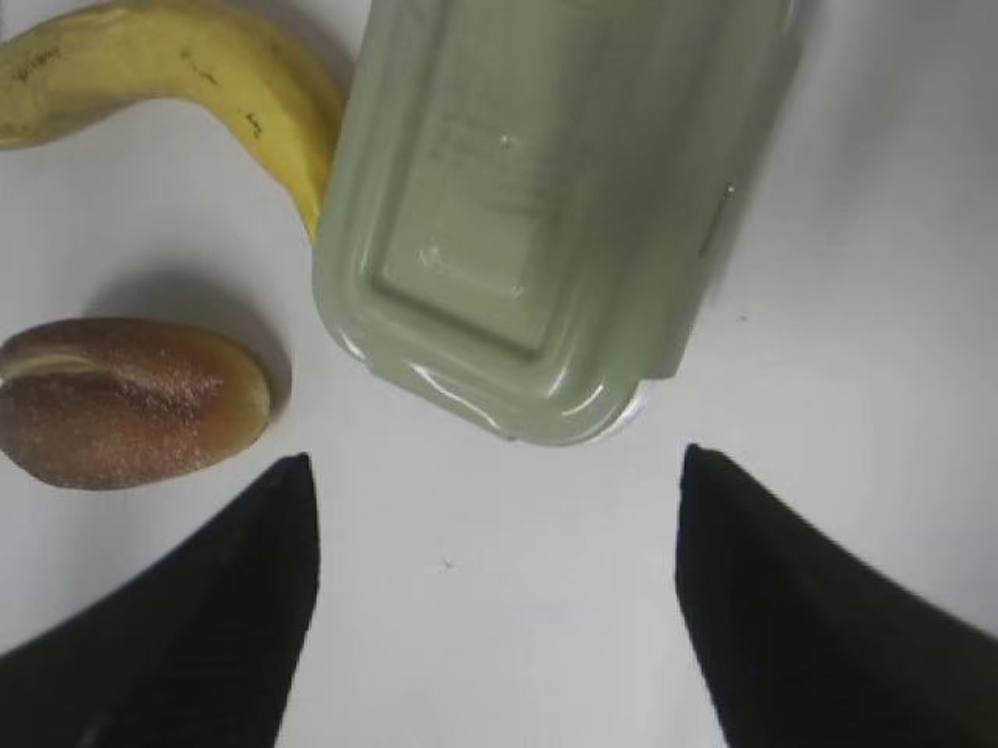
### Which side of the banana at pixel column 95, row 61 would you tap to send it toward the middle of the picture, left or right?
left

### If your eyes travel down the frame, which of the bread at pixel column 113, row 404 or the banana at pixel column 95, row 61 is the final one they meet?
the bread

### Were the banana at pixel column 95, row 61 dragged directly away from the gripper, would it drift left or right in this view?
left

